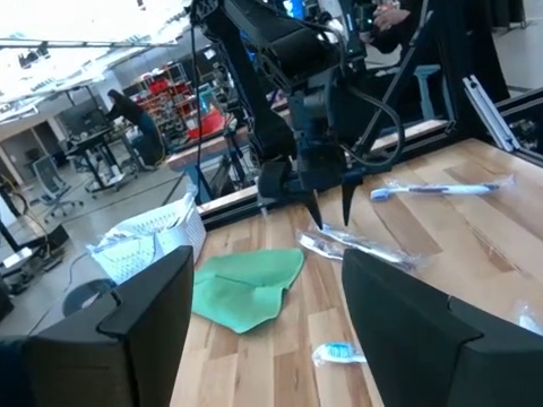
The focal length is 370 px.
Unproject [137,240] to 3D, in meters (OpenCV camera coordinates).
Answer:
(-0.234, 0.064, 0.619)

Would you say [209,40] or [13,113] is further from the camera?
[13,113]

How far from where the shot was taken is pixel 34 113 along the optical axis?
4671 mm

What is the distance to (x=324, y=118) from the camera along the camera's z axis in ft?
1.486

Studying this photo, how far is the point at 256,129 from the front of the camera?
67.9cm

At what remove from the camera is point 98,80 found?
4.913 metres

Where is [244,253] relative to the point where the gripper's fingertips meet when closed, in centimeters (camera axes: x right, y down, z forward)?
(-4.7, 6.6, 51.4)

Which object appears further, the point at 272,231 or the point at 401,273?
the point at 272,231

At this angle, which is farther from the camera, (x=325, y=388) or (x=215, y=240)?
(x=215, y=240)

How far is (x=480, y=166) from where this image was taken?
2.000 feet

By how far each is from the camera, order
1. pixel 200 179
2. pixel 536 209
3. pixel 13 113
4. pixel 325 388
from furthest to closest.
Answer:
pixel 13 113, pixel 200 179, pixel 536 209, pixel 325 388

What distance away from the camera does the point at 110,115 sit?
4916 mm

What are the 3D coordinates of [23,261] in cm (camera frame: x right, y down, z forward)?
(-248.7, 58.4, 343.7)

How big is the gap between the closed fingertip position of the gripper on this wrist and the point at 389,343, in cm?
3.9

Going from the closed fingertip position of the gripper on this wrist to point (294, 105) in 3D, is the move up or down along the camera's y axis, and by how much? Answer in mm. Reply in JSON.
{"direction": "up", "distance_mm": 151}

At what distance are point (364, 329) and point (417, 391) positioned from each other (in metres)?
0.023

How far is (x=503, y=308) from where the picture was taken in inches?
13.97

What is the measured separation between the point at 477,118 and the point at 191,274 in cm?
72.8

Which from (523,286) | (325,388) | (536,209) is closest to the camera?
(325,388)

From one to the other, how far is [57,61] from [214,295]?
17.441 feet

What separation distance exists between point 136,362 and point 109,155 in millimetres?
5643

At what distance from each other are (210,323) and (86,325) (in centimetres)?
45.5

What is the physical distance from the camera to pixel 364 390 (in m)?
0.326

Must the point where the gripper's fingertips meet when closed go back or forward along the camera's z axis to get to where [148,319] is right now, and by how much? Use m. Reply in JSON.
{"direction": "back", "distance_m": 0.045}

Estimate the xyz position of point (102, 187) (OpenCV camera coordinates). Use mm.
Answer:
(-2507, -244, 5221)

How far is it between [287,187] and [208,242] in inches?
10.05

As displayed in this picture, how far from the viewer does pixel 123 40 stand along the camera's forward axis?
478.5cm
